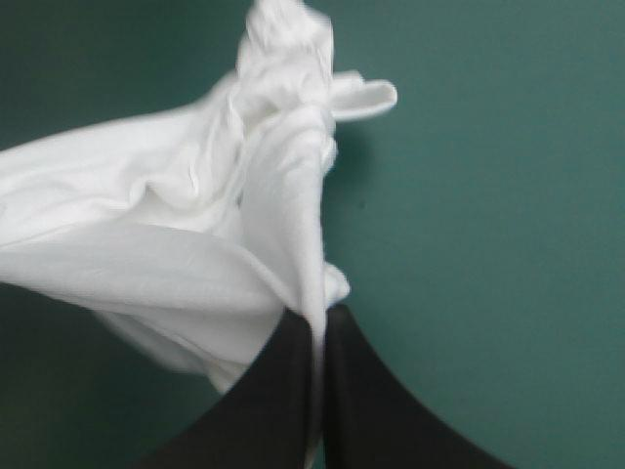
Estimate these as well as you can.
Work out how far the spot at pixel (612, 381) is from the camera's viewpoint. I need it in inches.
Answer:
The depth is 11.1 in.
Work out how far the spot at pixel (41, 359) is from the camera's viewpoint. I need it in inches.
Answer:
The depth is 11.6 in.
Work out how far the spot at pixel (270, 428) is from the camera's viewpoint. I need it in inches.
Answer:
The depth is 2.7 in.
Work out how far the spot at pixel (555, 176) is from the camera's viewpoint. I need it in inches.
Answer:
The depth is 11.8 in.
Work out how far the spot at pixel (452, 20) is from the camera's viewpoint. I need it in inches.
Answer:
The depth is 12.4 in.
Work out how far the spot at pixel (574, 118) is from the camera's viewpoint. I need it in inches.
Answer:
The depth is 11.9 in.
